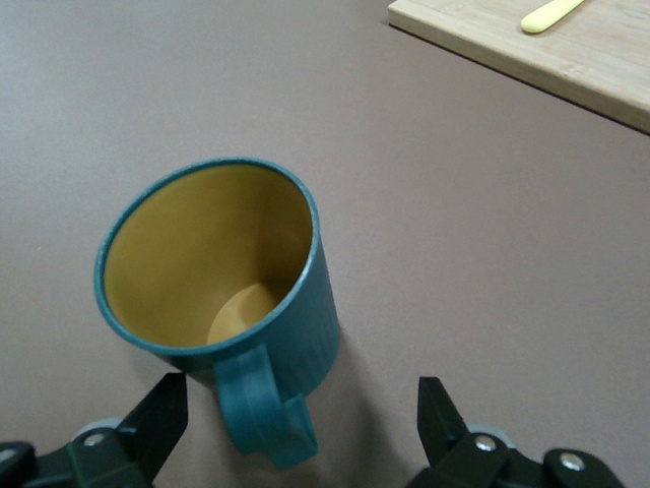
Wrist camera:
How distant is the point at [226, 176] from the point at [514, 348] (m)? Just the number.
0.163

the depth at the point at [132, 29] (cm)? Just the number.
45.9

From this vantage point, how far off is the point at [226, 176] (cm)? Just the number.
16.5

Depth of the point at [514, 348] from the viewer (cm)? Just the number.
19.9

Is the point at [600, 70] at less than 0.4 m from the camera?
yes

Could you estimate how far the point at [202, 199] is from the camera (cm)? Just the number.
17.1

